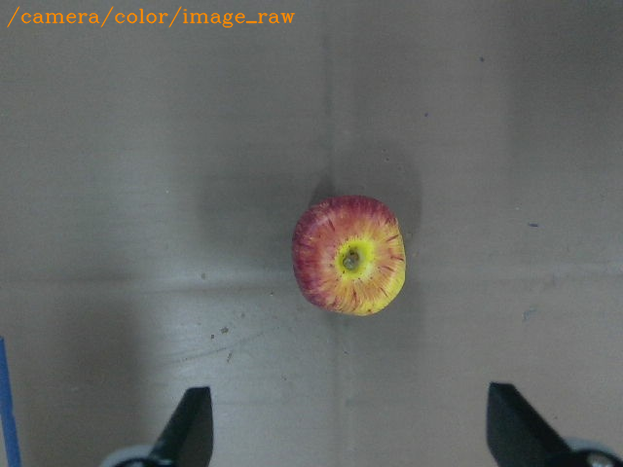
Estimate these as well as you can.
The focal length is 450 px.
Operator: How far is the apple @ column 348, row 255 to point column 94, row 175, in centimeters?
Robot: 17.3
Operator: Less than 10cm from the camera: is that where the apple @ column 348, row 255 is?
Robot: no
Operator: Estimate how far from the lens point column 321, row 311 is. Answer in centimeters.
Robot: 30.4
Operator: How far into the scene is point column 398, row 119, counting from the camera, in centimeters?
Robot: 28.8
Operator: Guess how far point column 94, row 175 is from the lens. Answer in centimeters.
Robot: 28.7
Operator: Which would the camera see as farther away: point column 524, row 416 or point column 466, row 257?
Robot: point column 466, row 257
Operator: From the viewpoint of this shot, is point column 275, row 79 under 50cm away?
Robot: yes
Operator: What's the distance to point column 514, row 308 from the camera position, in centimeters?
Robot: 30.8
